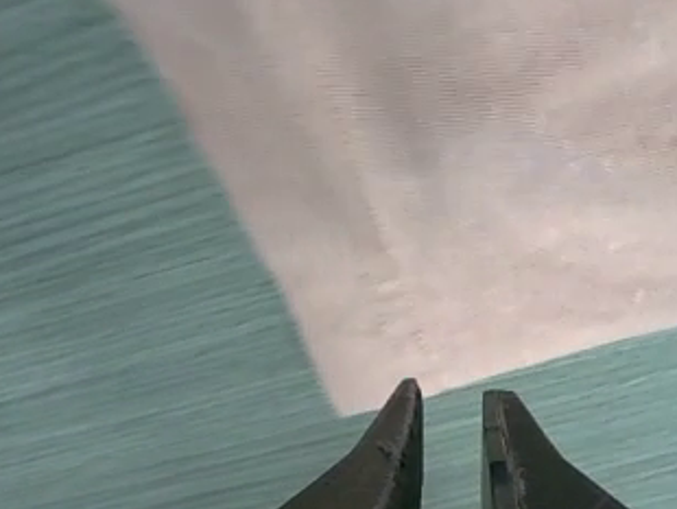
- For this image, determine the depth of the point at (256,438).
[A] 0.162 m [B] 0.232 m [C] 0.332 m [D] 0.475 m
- B
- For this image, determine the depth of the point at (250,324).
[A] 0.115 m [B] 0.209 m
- B
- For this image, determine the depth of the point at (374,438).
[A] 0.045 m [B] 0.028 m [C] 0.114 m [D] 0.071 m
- C
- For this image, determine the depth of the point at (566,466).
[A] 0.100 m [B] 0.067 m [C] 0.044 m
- A
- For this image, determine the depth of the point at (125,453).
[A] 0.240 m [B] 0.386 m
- A
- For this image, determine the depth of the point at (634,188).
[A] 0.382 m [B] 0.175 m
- B
